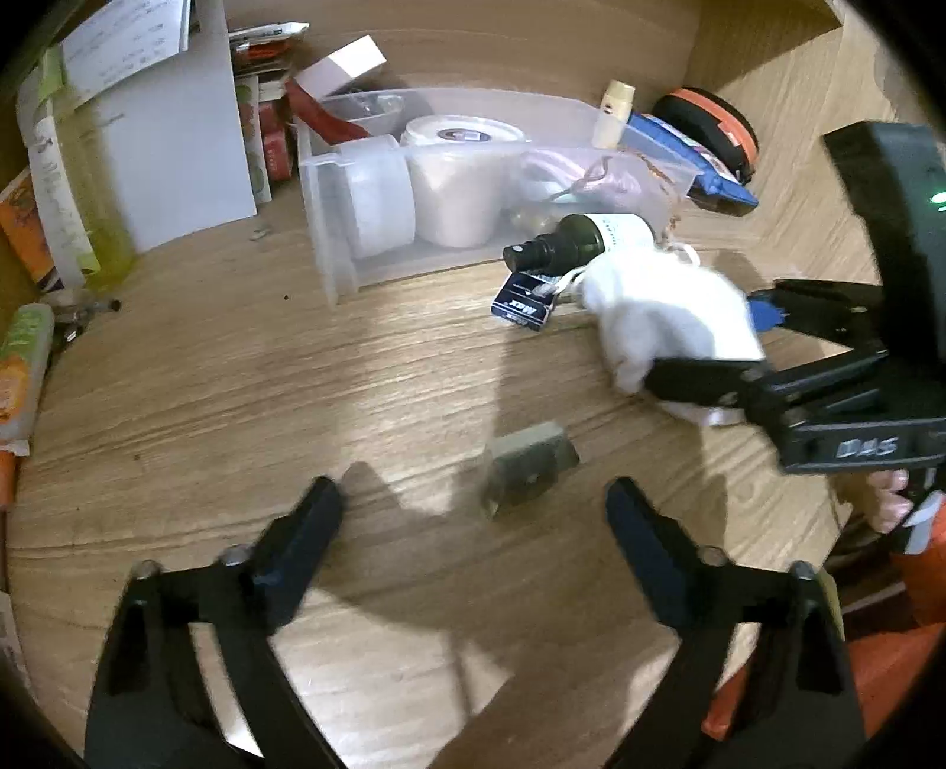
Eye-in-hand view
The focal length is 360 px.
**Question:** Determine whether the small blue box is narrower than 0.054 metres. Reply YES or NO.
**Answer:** YES

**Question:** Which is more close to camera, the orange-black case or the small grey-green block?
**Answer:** small grey-green block

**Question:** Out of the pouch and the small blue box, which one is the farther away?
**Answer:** small blue box

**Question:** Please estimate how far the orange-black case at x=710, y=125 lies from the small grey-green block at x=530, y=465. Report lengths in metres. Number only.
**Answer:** 0.452

